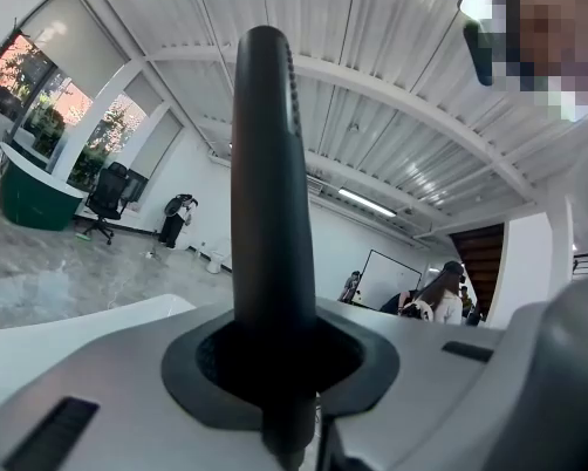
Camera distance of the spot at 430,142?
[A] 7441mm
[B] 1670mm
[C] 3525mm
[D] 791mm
B
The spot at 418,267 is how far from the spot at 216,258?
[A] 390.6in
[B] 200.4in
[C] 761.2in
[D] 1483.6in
B
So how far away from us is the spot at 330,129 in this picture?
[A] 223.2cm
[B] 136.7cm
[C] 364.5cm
A
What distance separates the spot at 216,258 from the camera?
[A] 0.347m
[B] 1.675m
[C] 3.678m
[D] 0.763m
C
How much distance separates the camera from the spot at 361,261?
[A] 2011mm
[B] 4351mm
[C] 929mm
B
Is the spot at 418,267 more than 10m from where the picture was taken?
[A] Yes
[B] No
B
